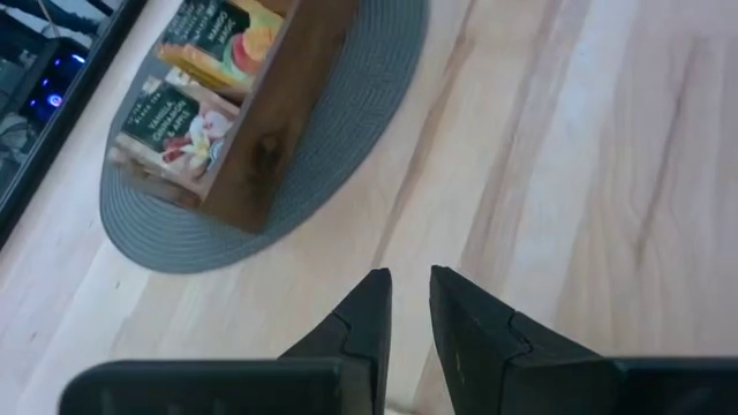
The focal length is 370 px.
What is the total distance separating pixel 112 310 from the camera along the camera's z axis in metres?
0.307

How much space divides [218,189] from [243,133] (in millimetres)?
38

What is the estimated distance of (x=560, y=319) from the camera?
0.160 m

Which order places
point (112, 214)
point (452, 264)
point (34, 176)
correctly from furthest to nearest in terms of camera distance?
point (34, 176), point (112, 214), point (452, 264)

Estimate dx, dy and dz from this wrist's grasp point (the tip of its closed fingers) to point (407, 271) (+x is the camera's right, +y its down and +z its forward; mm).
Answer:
(9, 13, 91)

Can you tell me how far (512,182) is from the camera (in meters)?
0.191

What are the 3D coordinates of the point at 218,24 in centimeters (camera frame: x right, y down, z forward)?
(-10.7, -13.0, 25.7)

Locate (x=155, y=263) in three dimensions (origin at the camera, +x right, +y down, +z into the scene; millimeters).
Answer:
(-177, 42, 302)

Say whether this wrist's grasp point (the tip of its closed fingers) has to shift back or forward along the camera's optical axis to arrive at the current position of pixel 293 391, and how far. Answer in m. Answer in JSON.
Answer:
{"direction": "back", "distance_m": 0.073}

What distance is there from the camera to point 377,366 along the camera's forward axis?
0.065m

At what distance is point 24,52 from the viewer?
1534mm

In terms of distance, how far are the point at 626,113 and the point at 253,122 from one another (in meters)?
0.205

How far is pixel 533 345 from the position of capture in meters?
0.062

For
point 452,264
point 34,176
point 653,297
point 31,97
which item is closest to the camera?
point 653,297

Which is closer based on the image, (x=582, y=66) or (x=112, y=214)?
(x=582, y=66)

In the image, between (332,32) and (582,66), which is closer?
(582,66)

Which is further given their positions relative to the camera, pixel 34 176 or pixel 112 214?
pixel 34 176

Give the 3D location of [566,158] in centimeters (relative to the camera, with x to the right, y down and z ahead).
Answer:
(9.5, -2.6, 18.2)

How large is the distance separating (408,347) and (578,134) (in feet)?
0.444

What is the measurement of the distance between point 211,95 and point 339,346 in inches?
9.09

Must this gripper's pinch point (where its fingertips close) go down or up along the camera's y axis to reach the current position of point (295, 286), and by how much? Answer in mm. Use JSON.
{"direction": "down", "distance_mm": 27}

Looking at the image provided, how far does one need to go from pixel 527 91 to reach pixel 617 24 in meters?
0.055

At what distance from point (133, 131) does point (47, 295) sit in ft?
0.828

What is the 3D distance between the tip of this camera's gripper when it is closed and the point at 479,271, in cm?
8.6

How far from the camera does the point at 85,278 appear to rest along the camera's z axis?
1.128 feet

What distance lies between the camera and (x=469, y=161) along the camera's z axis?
0.674ft

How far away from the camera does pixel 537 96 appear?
20.0 cm
